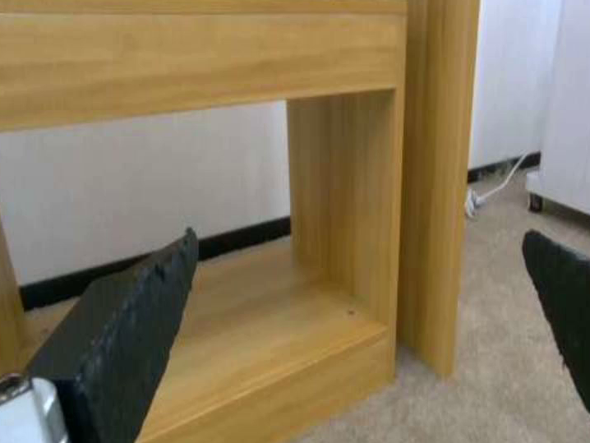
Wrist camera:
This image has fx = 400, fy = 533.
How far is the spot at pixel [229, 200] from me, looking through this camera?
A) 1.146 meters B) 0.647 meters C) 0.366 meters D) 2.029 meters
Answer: A
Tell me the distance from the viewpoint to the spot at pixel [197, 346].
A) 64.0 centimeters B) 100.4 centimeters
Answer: A
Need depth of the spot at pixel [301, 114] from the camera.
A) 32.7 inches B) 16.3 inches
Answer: A
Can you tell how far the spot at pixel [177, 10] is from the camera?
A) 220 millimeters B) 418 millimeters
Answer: B
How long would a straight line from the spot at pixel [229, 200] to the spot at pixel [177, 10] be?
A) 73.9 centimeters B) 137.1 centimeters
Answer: A
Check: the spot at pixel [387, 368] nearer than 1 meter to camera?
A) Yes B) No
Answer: A
